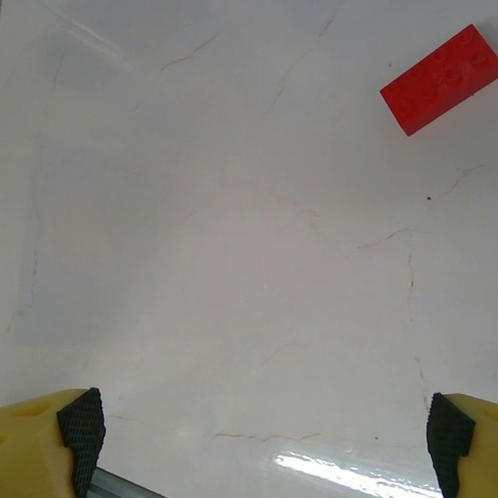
You're trying to reach the red brick. Move left or right?
A) left
B) right
Answer:
B
if the hand moves 40 cm straight ahead, does it still fall short of the red brick
A) Yes
B) No
Answer:
B
in gripper frame, up/down to the red brick?
A) up: 5.5 cm
B) down: 5.5 cm
Answer:
A
